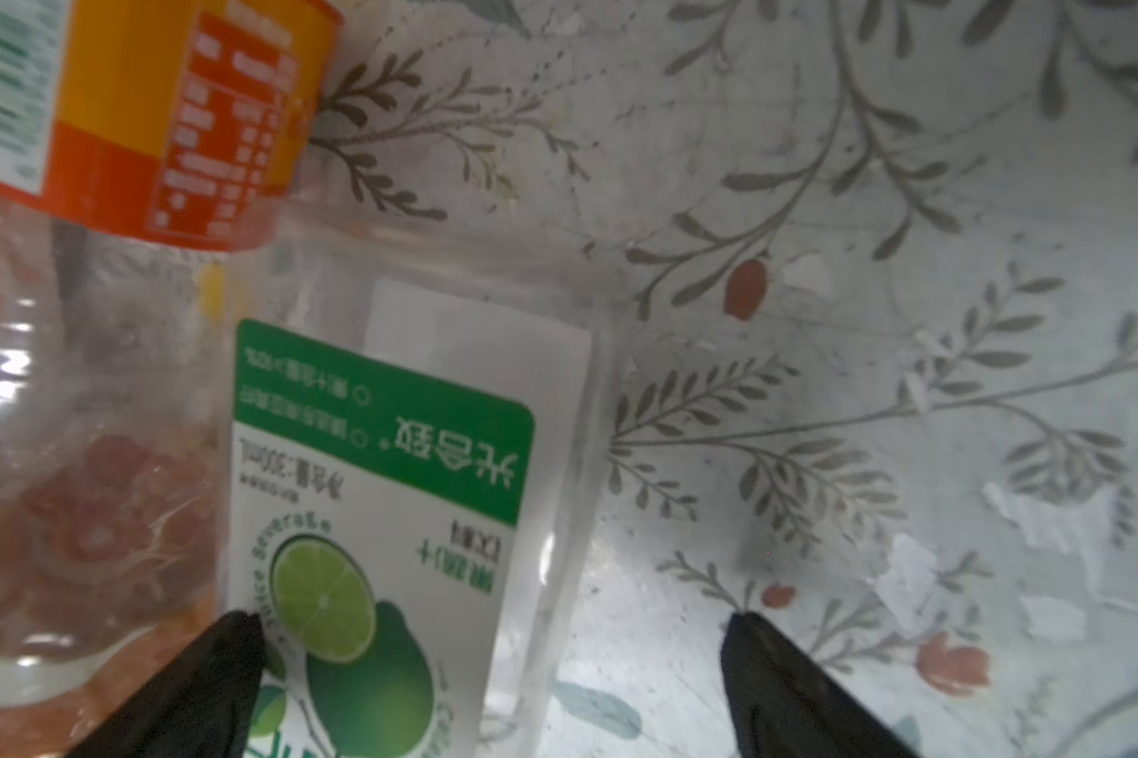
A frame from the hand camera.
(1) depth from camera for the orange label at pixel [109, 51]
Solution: 6.5 cm
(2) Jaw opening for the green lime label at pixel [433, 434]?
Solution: 1.7 cm
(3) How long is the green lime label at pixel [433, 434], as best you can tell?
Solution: 4.9 cm
